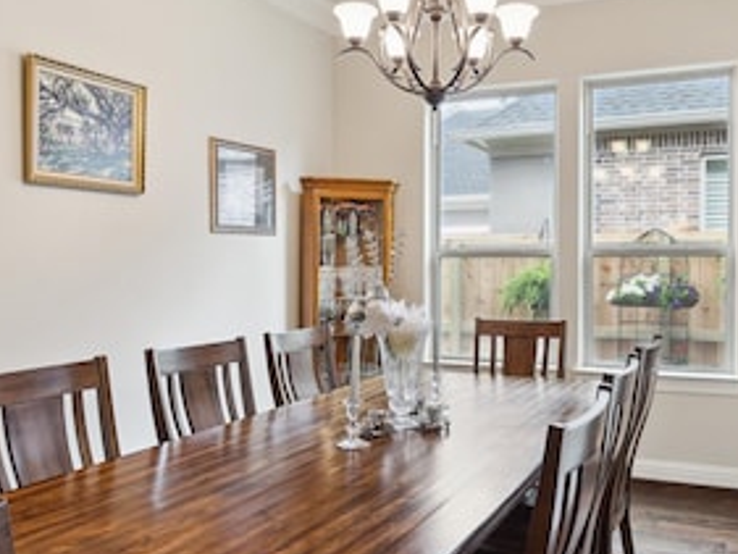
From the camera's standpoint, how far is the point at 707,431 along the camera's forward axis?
4214 mm

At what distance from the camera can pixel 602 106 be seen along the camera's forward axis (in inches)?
179

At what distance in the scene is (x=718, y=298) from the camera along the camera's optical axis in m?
4.29

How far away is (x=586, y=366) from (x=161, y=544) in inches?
139

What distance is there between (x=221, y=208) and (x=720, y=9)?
9.82ft

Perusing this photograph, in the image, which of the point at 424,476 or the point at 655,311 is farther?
the point at 655,311

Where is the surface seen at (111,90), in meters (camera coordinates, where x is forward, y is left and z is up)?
(3.57, 1.15, 0.85)

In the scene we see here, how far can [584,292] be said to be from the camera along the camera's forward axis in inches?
181

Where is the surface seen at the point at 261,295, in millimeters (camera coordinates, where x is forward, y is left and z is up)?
(4640, 618, -102)

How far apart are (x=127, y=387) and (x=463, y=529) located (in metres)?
2.58

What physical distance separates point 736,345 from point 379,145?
8.39ft

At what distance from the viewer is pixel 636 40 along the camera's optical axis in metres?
4.35

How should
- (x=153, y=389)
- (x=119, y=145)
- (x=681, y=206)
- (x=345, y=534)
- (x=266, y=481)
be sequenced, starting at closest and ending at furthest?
1. (x=345, y=534)
2. (x=266, y=481)
3. (x=153, y=389)
4. (x=119, y=145)
5. (x=681, y=206)

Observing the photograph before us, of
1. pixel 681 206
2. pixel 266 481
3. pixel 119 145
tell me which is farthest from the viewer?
pixel 681 206

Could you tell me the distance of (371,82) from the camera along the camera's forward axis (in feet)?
17.0

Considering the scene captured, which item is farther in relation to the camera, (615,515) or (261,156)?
(261,156)

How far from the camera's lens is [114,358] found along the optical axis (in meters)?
3.62

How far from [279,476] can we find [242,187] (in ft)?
9.16

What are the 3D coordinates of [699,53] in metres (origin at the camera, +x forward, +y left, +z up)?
(4.18, -1.89, 1.27)

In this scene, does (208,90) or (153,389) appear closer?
(153,389)

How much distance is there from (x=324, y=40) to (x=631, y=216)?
2.35m

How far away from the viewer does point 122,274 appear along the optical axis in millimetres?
3676

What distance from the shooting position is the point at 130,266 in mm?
3722
